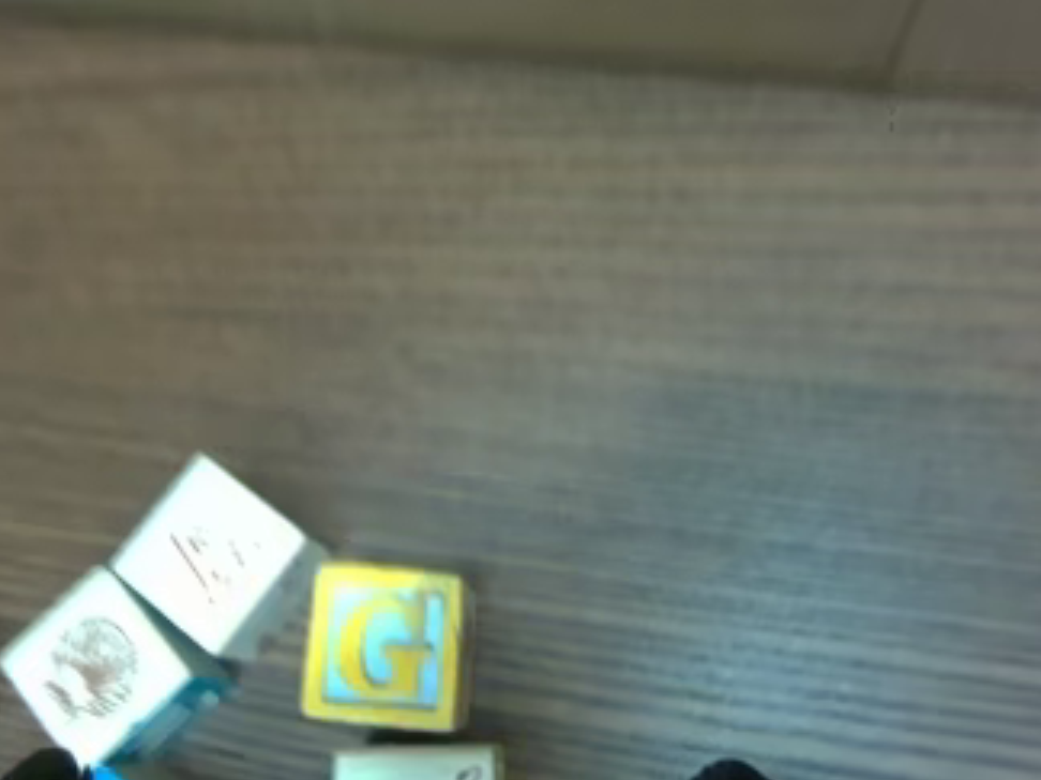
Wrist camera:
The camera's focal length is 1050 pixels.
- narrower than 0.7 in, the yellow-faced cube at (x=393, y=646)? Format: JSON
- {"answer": false}
